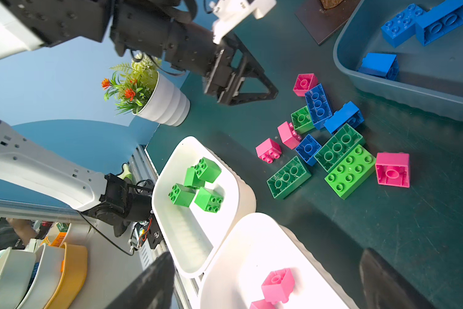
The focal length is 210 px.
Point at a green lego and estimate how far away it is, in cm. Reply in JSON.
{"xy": [352, 170], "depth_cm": 26.6}
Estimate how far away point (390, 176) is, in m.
0.241
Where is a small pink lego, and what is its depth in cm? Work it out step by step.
Position in the image: (392, 165)
Edges: (392, 153), (392, 185)
Size in pixels = 185 - 153 = 32 px
Physical size ~ 3.8 cm
Distance = focal length * physical size / size in pixels = 210 * 3.8 / 32 = 24.9 cm
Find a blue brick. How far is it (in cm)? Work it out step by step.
Position in the image: (445, 17)
Edges: (435, 6), (449, 31)
Size in pixels = sqrt((449 - 435)**2 + (31 - 6)**2) = 29 px
Physical size ~ 3.7 cm
Distance = focal length * physical size / size in pixels = 210 * 3.7 / 29 = 26.8 cm
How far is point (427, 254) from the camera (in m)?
0.213
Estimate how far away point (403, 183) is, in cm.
23.8
